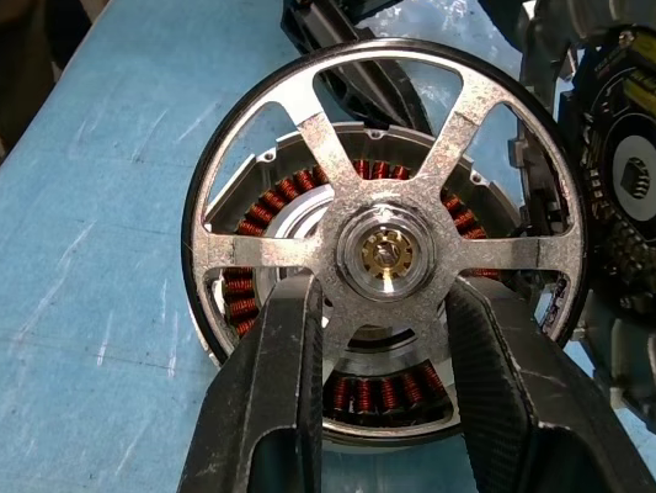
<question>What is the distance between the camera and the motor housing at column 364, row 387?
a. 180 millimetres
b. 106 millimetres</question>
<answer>b</answer>
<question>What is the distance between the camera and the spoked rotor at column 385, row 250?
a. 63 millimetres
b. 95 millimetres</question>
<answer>b</answer>
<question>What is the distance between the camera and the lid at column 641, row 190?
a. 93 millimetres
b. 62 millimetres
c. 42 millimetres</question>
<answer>a</answer>
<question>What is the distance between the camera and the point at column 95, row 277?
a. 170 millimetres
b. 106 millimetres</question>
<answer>a</answer>
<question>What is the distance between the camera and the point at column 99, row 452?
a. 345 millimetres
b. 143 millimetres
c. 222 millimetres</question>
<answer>b</answer>
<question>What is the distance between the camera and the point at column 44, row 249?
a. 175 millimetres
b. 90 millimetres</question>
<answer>a</answer>
